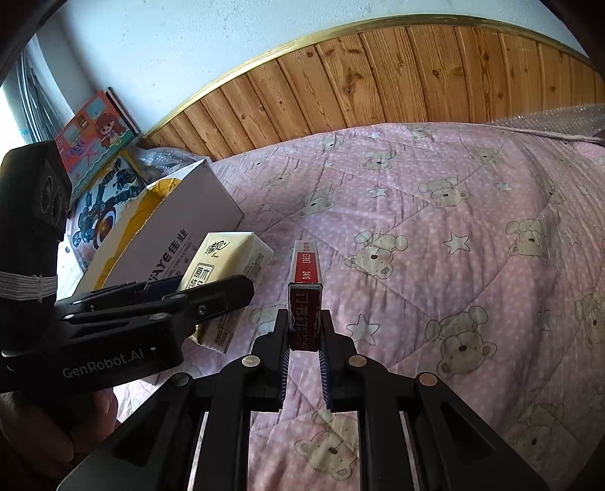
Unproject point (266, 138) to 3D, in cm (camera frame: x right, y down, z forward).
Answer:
(-9.5, -31.3, 55.7)

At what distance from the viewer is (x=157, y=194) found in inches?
16.17

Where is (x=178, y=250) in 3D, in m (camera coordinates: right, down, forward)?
(-0.159, -0.007, 0.268)

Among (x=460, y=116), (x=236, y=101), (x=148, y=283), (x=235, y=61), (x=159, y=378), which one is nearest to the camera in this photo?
(x=148, y=283)

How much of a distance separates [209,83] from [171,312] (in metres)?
0.630

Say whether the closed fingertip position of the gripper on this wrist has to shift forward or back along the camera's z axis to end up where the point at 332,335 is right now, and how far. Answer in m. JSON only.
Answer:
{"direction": "back", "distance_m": 0.033}

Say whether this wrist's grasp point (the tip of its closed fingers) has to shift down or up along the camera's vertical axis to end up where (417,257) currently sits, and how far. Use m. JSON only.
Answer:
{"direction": "up", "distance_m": 0.035}

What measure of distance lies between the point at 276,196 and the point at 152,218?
205 mm

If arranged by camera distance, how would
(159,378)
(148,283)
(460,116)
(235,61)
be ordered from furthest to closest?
(235,61), (460,116), (159,378), (148,283)

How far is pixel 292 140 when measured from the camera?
1.669 ft

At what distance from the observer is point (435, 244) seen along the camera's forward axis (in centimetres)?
20.8

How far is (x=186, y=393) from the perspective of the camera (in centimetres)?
6.0

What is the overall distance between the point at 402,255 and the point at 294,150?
36.1cm

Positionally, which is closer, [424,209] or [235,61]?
[424,209]

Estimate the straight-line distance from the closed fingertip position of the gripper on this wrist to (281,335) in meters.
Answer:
0.036

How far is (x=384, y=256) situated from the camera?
225mm

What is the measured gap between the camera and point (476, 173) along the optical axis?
23.9cm

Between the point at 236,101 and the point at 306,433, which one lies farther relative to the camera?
the point at 236,101

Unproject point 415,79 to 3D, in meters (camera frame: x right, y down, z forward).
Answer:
(0.211, -0.331, 0.304)

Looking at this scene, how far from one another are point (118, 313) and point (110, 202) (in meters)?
0.866

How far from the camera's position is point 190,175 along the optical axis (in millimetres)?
276

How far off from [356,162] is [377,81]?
195mm

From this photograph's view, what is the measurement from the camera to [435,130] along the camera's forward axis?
1.070 ft

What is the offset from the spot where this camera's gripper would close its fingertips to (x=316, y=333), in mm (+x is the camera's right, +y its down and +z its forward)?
(5, 0, -24)

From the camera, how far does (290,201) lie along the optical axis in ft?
1.150

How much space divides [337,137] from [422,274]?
357 millimetres
